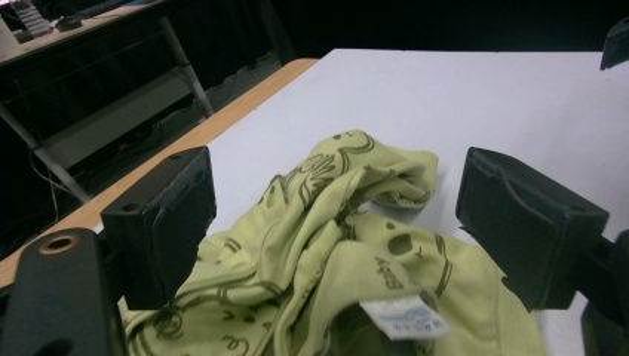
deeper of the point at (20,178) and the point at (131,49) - the point at (131,49)
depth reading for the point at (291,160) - 33.3 cm
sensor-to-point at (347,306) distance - 11.4 cm
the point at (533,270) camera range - 7.0 cm
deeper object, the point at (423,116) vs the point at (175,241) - the point at (423,116)
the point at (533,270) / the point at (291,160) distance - 27.5 cm
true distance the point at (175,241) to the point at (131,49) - 187.5 cm
